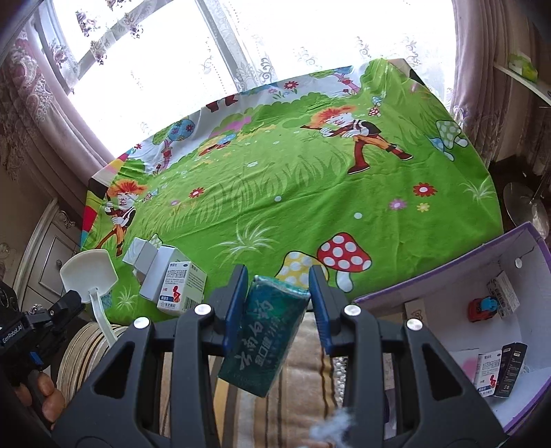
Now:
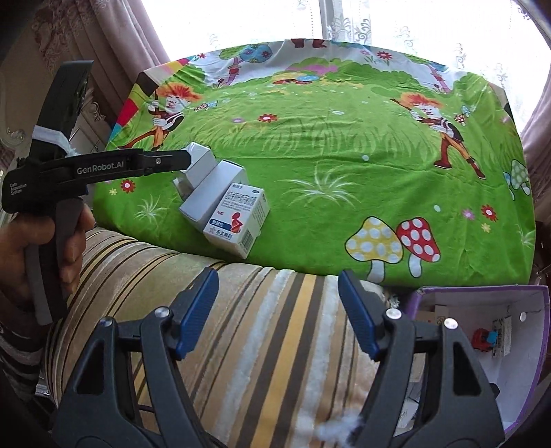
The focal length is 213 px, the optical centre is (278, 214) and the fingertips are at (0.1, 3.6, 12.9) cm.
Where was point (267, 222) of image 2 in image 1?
[206, 286]
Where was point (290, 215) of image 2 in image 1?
[222, 275]
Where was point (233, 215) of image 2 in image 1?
[173, 288]
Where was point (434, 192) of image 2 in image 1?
[353, 201]
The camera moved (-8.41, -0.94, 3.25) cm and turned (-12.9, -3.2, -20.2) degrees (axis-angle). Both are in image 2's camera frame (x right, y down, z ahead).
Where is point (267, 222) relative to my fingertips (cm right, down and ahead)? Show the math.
Match in image 1: (206, 286)
Lens distortion: too large to triangulate
Estimated depth ≈ 24.5 cm
Right of the camera = (x - centre x) × depth / focal length = (267 - 278) × 24.5 / 213 = -1.3 cm
Down from the camera = (y - centre y) × depth / focal length = (222 - 214) × 24.5 / 213 = 0.9 cm
From the fingertips = (right, down, depth) - fingertips = (-1.3, 0.9, 24.5) - (0.1, 3.6, 12.9) = (-1.4, -2.7, 11.6) cm
Between the fingers? no
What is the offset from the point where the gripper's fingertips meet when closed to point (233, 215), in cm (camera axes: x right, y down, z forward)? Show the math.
Match in image 1: (173, 288)
Lens distortion: too large to triangulate
Estimated depth ≈ 20.8 cm
Right of the camera = (x - centre x) × depth / focal length = (233 - 278) × 20.8 / 213 = -4.4 cm
Down from the camera = (y - centre y) × depth / focal length = (215 - 214) × 20.8 / 213 = 0.1 cm
From the fingertips = (right, down, depth) - fingertips = (-4.4, 0.1, 20.8) - (0.1, 3.6, 12.9) = (-4.5, -3.5, 7.9) cm
Between the fingers? no
